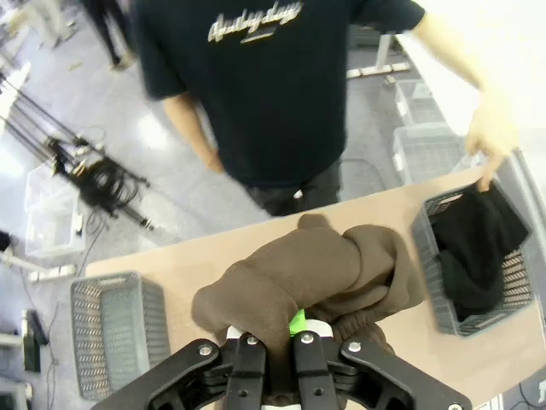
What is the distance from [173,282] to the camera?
726 mm

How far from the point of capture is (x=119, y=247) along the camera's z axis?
1762mm

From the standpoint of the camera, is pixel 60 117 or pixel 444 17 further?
pixel 60 117

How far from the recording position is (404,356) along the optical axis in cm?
58.6

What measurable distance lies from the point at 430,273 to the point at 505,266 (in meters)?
0.212

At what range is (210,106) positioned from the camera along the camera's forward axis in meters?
0.578

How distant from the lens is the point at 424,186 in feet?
2.368

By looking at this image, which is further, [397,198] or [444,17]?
[444,17]

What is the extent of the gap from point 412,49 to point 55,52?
4.060 m

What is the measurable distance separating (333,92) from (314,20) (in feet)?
0.628

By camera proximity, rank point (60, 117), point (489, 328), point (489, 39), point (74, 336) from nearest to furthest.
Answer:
point (489, 328)
point (74, 336)
point (489, 39)
point (60, 117)

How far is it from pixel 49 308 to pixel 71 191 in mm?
851

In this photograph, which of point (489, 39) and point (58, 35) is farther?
point (58, 35)

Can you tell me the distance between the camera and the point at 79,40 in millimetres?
2851

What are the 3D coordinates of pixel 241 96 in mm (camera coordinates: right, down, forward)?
(-58, -202, 544)

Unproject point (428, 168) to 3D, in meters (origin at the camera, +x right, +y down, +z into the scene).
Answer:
(0.926, -0.224, 1.663)

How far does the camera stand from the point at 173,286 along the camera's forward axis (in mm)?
721

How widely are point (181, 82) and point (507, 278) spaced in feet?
2.749

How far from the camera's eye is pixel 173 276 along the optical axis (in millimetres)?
731

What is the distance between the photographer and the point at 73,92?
2.434m

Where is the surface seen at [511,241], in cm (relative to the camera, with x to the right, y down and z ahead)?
(49.1, 7.2, 49.6)

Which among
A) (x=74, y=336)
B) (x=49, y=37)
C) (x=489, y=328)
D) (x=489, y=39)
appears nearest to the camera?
(x=489, y=328)

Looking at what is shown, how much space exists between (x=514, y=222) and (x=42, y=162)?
10.125 ft
